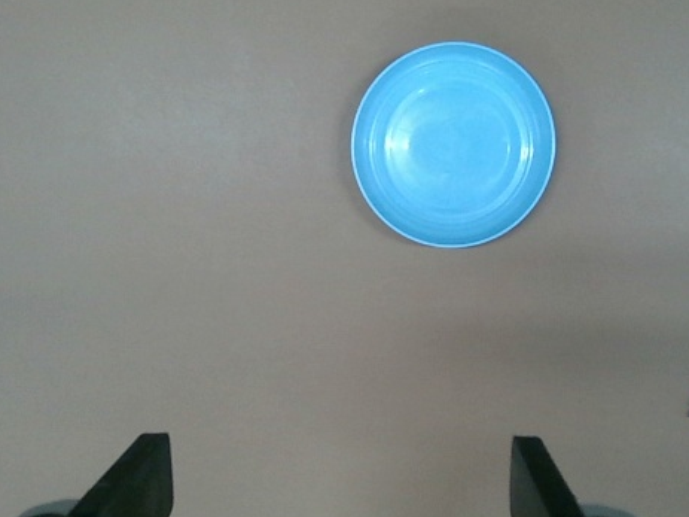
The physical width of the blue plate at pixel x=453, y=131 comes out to 20cm.
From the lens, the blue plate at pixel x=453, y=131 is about 58cm away.
